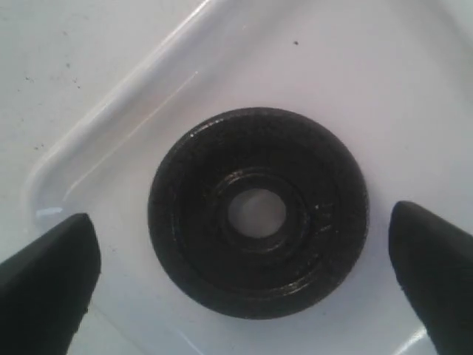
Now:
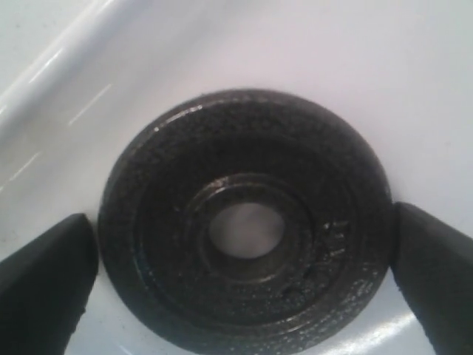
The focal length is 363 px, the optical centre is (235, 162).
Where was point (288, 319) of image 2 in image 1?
[290, 285]
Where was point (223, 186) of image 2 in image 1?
[239, 176]
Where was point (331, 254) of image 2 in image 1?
[321, 229]
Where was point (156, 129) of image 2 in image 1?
[191, 135]
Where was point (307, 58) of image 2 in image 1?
[297, 86]
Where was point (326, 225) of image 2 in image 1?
[316, 207]
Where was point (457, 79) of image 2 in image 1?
[409, 98]
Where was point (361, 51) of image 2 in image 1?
[336, 80]
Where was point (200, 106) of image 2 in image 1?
[222, 119]
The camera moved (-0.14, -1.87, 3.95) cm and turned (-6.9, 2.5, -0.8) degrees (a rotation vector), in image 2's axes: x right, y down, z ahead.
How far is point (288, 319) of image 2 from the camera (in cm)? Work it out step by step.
Match in image 1: (290, 285)
Lens distortion: small
Without the rotation = (290, 285) rotated by (6.9, -2.5, 0.8) degrees = (271, 238)
Shift in y = 238 - 319 = -81 px
Pixels from centre = 238 - 162 = 76 px
Depth = (focal length · move down - pixels from centre · move ahead) / shift = (363 · (-1.87) - 76 · 3.95) / (-81) = (-678.81 - 300.2) / (-81) = -979.01 / (-81) = 12.1 cm
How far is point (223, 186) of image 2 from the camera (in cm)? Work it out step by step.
Match in image 1: (239, 176)
Lens distortion: small
Without the rotation = (239, 176) rotated by (6.9, -2.5, 0.8) degrees = (223, 132)
Shift in y = 132 - 186 = -54 px
Pixels from centre = 132 - 162 = -30 px
Depth = (focal length · move down - pixels from centre · move ahead) / shift = (363 · (-1.87) - (-30) · 3.95) / (-54) = (-678.81 - (-118.5)) / (-54) = -560.31 / (-54) = 10.4 cm
